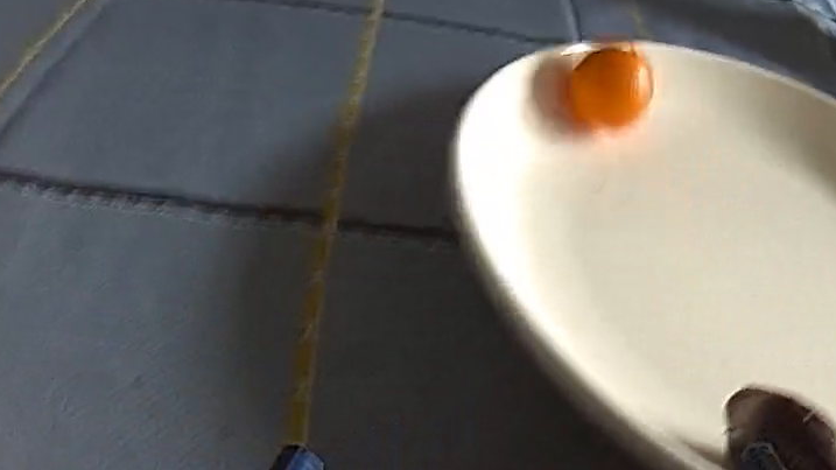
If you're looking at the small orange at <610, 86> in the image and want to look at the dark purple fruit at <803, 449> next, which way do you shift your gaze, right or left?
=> Right
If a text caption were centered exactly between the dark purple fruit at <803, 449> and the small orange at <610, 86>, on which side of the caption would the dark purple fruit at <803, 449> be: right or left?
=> Right
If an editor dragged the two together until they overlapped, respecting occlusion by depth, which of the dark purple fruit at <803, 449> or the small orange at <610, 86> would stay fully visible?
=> The dark purple fruit
